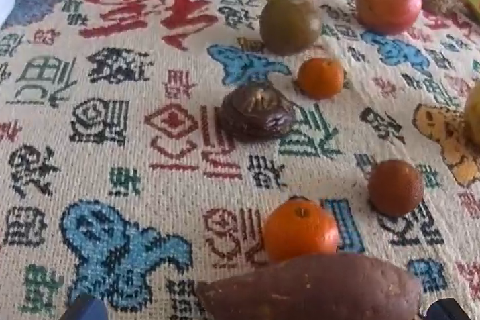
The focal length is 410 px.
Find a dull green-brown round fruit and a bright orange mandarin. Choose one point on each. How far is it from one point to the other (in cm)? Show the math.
Dull green-brown round fruit: pixel (289, 25), depth ≈ 29.0 cm
Bright orange mandarin: pixel (300, 231), depth ≈ 17.4 cm
Gap in the image plane ≈ 13.7 cm
Depth gap = 29.0 - 17.4 = 11.6 cm
Total distance = sqrt(gap in the image plane^2 + depth gap^2) = sqrt(13.7^2 + 11.6^2) = 18.0 cm
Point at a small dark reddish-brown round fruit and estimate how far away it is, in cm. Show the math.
Position in the image: (394, 186)
Opposite edges: (395, 159), (395, 217)
Size in the image = 217 - 159 = 58 px
Actual size ≈ 3.1 cm
Depth = focal length * actual size / size in the image = 410 * 3.1 / 58 = 21.9 cm
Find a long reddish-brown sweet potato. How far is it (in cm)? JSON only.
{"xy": [310, 300], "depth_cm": 14.5}
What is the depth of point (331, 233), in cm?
17.8
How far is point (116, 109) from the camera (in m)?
0.232
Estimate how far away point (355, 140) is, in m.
0.264
